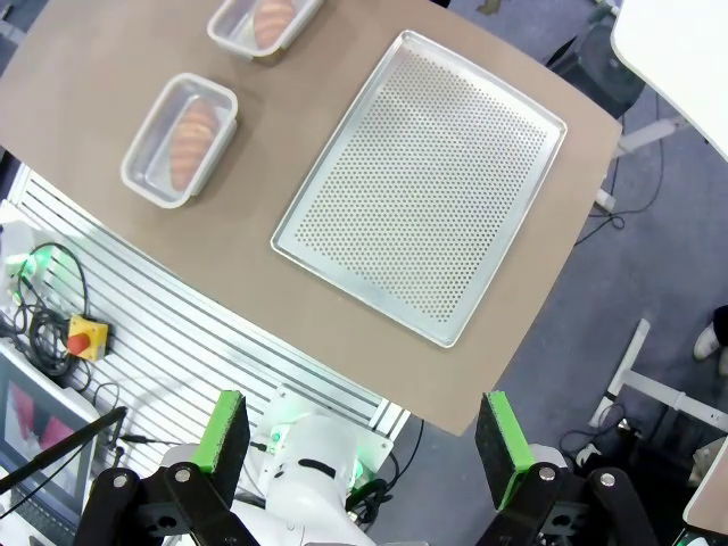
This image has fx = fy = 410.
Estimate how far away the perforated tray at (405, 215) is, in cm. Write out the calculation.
Real size ≈ 30.6 cm
Edges: (334, 134), (512, 237)
Apparent size = sqrt((512 - 334)^2 + (237 - 134)^2) = 206 px
Distance = focal length * real size / apparent size = 410 * 30.6 / 206 = 60.9 cm
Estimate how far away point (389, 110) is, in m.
0.58
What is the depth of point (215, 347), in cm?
73.7
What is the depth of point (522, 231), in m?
0.59
